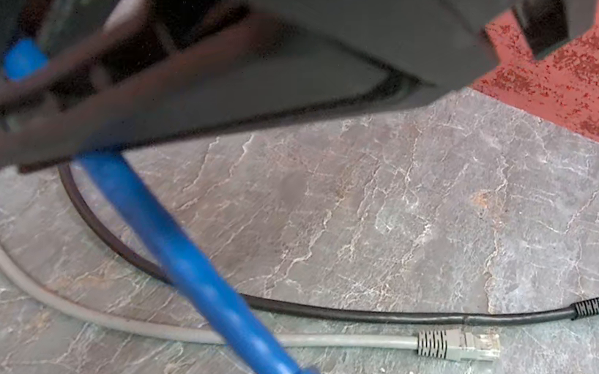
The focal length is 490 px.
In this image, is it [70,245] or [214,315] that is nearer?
[214,315]

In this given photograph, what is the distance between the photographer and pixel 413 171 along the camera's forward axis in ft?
1.19

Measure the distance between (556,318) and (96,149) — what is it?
0.25 metres

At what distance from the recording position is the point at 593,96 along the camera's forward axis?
1.453 feet

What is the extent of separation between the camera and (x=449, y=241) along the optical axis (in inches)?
12.06

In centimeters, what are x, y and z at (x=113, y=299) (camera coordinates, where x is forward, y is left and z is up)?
(28.3, 8.9, -5.5)

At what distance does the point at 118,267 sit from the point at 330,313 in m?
0.12

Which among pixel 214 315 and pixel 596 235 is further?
pixel 596 235

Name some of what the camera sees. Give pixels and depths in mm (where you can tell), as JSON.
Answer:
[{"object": "grey stone-patterned desk", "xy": [571, 246], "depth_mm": 298}, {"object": "thin black cable", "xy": [344, 314]}, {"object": "grey cable", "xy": [192, 331]}]

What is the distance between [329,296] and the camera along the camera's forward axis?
0.28 meters

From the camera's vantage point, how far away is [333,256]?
11.83 inches

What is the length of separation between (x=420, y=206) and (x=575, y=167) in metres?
0.15

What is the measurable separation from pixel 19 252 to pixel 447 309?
0.760ft

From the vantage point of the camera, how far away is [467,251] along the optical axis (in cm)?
29.8

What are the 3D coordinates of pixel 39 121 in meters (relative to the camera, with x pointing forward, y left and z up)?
(0.085, 0.035, 0.008)

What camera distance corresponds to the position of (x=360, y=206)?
33.5 cm

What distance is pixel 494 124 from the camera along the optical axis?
41.2cm
